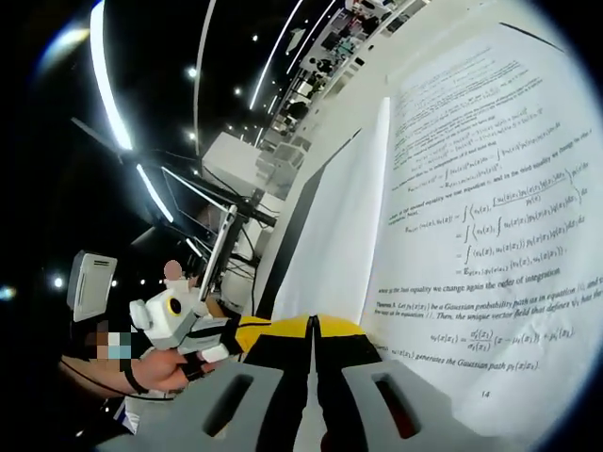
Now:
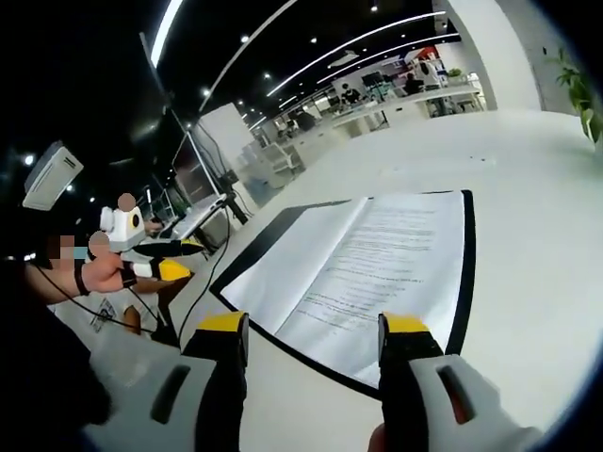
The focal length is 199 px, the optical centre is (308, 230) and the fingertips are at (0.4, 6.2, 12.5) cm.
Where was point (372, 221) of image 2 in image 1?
[416, 106]
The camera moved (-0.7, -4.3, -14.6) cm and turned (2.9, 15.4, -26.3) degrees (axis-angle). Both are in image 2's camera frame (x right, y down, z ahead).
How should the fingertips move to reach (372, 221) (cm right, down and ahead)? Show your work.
In image 1: (416, 106)
Lens distortion: too large to triangulate
Estimated depth ≈ 30.9 cm
Right of the camera ≈ 10.2 cm
Down from the camera ≈ -1.4 cm
From the fingertips = (right, down, depth) - fingertips = (10.2, -1.4, 30.9) - (0.4, 6.2, 12.5) = (9.8, -7.6, 18.4) cm
Between the fingers? no
